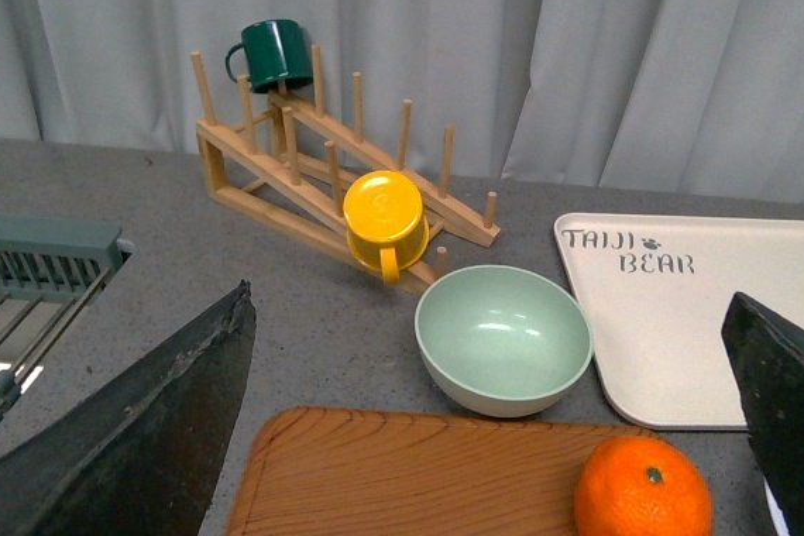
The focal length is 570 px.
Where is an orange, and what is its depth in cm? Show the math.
Position in the image: (641, 487)
Edges: (577, 485), (705, 485)
Apparent size = 705 - 577 = 128 px
Actual size ~ 7.0 cm
Depth = focal length * actual size / apparent size = 570 * 7.0 / 128 = 31.2 cm
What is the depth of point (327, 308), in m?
0.51
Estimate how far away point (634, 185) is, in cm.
71.9
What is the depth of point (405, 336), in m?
0.49
